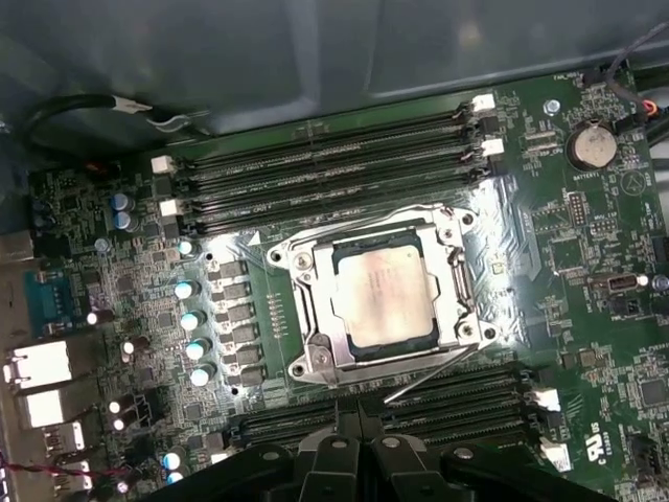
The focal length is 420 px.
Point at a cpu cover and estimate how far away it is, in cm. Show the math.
Pixel: (452, 274)
Edge pixels: (297, 312), (468, 278)
Span in the image = sqrt((468 - 297)^2 + (312 - 278)^2) = 174 px
True span ≈ 8.2 cm
Distance from the camera = focal length * true span / span in the image = 420 * 8.2 / 174 = 19.8 cm
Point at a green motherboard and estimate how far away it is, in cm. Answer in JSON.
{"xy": [585, 263], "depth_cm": 20.1}
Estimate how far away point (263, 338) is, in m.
0.200
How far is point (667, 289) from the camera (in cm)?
20.0
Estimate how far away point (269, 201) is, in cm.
20.0
